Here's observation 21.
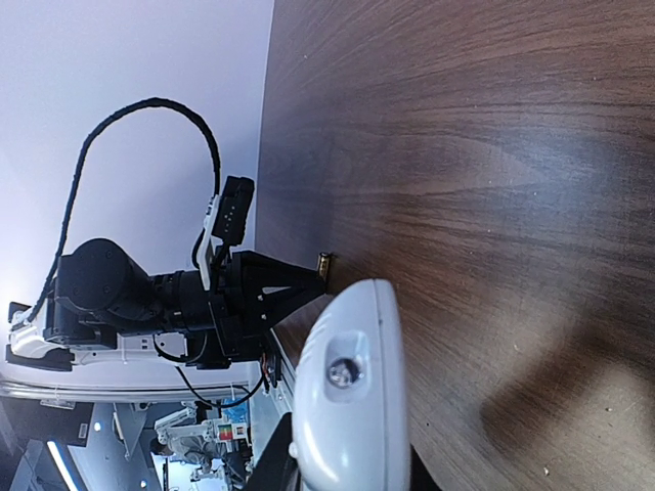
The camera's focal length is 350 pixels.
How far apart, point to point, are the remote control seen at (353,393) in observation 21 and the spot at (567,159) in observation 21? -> roughly 0.112m
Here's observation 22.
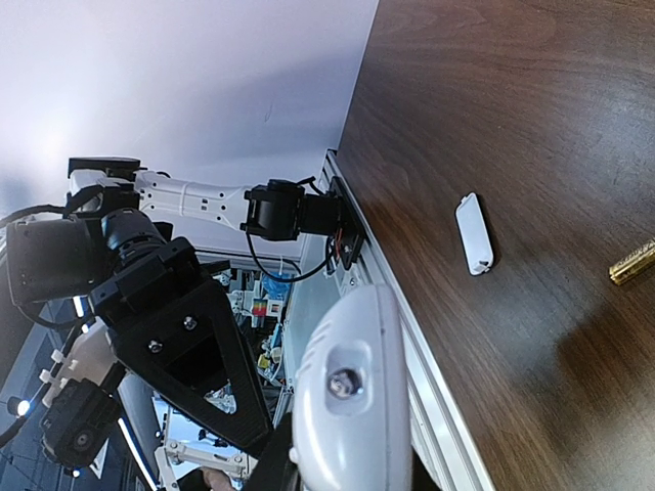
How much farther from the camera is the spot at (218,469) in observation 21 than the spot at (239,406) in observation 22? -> 2.617m
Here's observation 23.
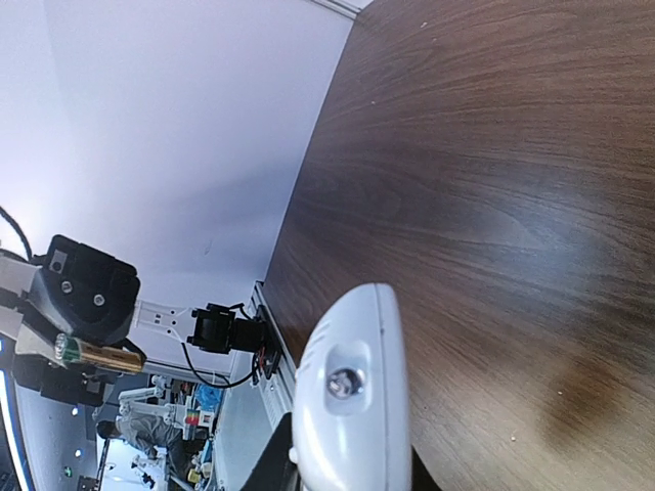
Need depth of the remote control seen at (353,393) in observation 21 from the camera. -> roughly 0.060m
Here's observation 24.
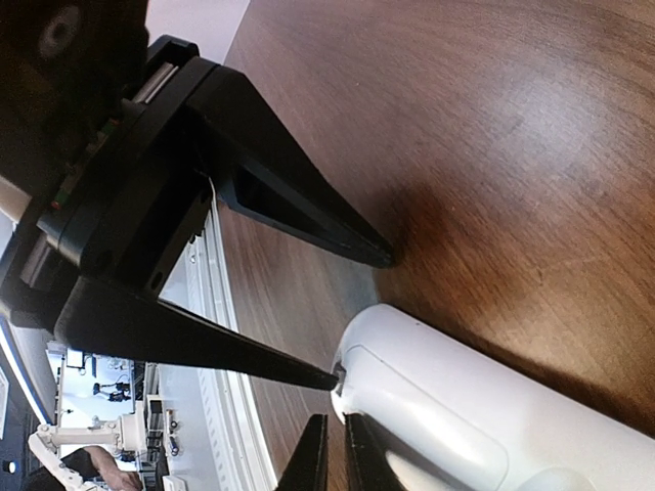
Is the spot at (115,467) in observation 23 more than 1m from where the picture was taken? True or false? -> true
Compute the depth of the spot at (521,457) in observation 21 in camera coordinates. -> roughly 0.118m
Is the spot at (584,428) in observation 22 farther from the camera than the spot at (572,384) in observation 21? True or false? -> true
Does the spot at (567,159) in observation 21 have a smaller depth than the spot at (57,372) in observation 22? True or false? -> true
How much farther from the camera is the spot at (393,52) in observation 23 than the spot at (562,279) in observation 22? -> 0.304m
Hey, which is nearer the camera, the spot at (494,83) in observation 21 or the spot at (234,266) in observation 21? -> the spot at (494,83) in observation 21
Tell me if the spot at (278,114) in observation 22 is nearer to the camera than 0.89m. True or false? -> true
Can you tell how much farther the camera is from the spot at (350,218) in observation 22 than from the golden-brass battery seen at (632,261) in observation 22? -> roughly 0.382m
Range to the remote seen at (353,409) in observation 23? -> roughly 0.048m
